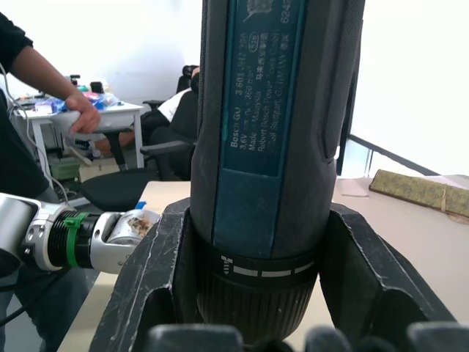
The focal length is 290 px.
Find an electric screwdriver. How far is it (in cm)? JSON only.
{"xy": [277, 59], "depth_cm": 5.8}
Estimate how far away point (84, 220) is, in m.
0.281
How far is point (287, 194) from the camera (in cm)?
6.4
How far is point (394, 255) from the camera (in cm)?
6.2
